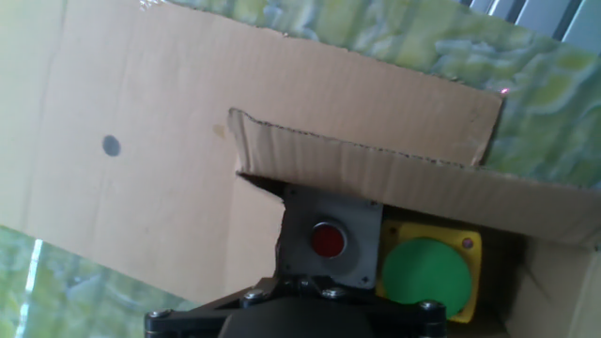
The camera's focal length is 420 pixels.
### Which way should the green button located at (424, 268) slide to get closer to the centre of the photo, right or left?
left

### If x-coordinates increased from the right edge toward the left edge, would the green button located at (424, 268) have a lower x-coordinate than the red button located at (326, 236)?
yes

